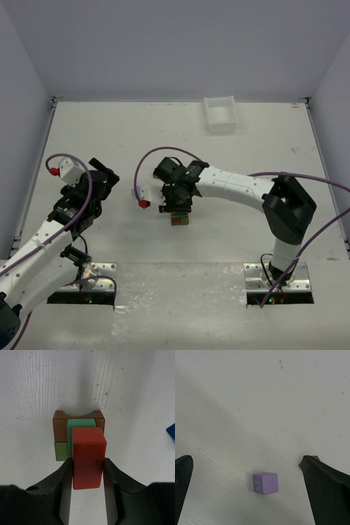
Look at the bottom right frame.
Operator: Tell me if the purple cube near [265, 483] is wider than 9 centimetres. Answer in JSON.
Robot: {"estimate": false}
